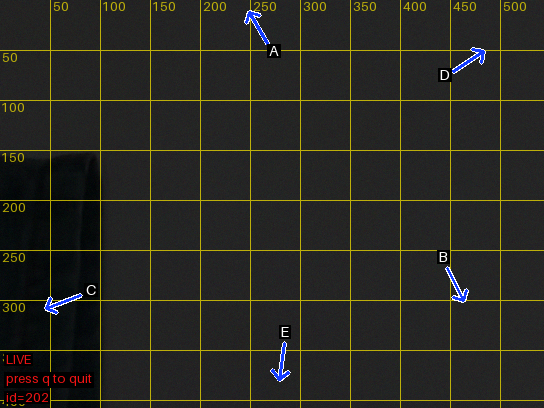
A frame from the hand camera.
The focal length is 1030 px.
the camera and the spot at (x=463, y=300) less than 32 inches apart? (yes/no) yes
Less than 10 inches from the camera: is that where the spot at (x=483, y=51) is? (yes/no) no
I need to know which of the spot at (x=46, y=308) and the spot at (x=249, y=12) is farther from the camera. the spot at (x=249, y=12)
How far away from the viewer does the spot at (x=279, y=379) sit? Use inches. 12.5 inches
